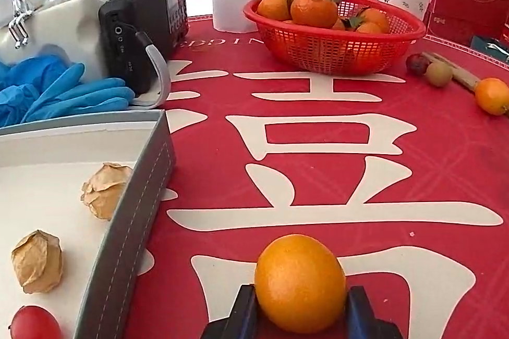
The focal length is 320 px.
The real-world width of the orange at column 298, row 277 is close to 31 mm.
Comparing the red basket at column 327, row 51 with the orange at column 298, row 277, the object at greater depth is the red basket.
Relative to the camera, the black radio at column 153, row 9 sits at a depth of 212 mm.
